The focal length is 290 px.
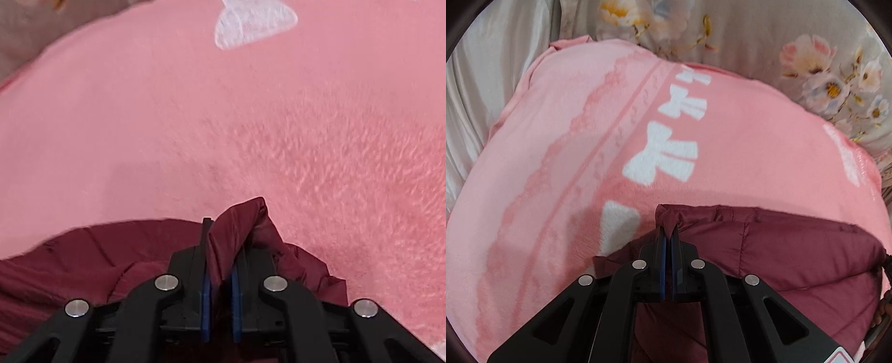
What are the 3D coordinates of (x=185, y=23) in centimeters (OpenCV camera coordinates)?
(-5.4, -22.1, 36.7)

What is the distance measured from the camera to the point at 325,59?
24.2 cm

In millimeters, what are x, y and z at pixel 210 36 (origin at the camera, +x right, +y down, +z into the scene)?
(-16, -179, 329)

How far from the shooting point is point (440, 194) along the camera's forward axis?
14.0 centimetres

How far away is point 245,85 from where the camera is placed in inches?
9.99

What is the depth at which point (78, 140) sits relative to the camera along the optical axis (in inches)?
11.68

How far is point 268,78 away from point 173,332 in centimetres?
23.3

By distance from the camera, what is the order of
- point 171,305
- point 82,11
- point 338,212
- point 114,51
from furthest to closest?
point 82,11 > point 114,51 > point 338,212 > point 171,305

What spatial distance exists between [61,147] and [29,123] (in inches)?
5.22

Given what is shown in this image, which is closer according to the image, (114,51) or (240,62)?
(240,62)

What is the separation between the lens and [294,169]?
0.616 ft

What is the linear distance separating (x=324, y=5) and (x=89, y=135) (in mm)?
322

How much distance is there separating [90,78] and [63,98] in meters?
0.05

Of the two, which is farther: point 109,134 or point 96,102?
point 96,102

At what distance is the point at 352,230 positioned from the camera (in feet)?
0.50

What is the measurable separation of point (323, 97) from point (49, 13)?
1.712 ft

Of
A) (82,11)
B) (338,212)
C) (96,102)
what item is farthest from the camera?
(82,11)

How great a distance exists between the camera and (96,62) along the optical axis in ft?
1.25

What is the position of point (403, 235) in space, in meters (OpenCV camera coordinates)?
(0.100, 0.033, 0.138)

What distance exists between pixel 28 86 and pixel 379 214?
560 millimetres

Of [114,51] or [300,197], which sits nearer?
[300,197]

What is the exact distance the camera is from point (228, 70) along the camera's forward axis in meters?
0.28

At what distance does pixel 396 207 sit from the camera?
14.8 cm
